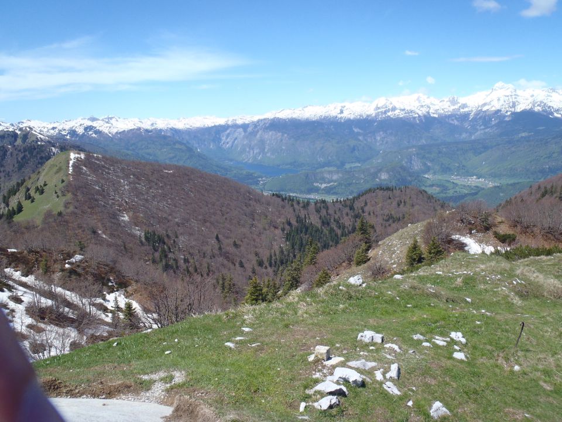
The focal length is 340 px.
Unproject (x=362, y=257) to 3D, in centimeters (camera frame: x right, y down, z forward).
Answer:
(1559, 877, 6575)

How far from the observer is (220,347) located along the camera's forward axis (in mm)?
15320

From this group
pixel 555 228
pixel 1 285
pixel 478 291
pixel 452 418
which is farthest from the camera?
pixel 555 228

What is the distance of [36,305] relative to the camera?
4016 cm

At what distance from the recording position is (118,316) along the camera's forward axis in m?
43.2

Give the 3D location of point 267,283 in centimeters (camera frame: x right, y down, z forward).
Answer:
(-297, 1641, 7756)

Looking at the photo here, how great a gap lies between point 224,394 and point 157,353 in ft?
19.4

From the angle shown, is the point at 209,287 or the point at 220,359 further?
the point at 209,287

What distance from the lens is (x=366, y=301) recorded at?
22.2 metres

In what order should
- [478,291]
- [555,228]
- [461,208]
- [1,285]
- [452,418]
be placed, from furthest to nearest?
[461,208] → [555,228] → [1,285] → [478,291] → [452,418]

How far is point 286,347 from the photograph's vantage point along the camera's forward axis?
1484 cm

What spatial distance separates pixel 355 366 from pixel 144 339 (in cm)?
1080

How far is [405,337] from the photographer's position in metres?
16.4

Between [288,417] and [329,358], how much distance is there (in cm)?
387

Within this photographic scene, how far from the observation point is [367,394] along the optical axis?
11.3m

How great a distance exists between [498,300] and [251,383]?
20987 mm

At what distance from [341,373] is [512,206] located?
80.3 metres

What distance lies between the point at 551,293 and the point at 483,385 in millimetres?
19517

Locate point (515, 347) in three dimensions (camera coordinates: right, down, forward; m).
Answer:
(11.19, 6.52, 16.44)

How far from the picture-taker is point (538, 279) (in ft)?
94.3

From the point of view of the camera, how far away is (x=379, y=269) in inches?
2084

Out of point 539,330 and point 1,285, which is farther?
point 1,285

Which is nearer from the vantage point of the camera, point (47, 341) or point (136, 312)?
point (47, 341)
